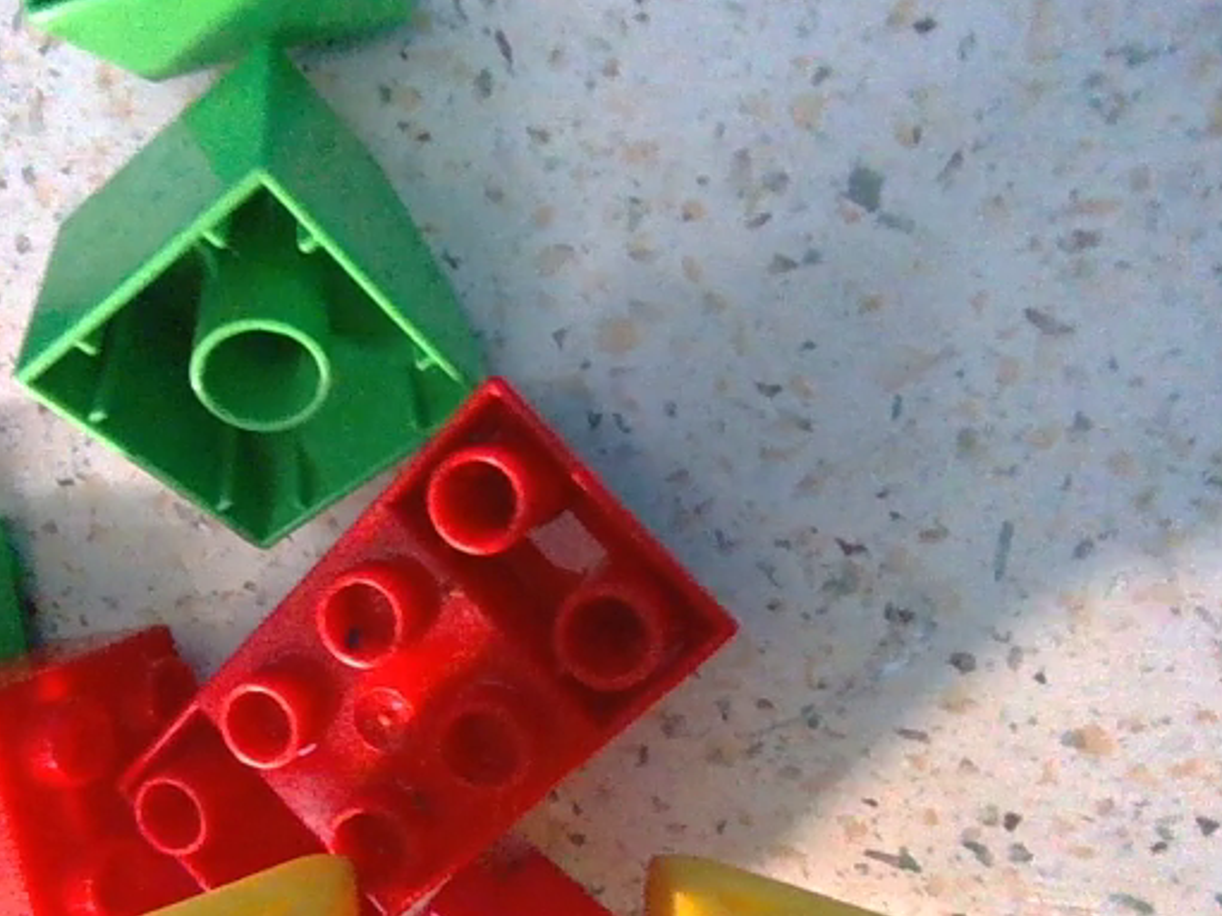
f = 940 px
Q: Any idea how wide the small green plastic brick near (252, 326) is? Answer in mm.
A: 39
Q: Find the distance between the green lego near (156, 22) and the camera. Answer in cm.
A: 8.9
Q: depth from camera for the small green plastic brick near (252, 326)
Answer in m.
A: 0.085
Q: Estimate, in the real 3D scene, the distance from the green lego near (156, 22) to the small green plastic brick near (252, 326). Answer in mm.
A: 32
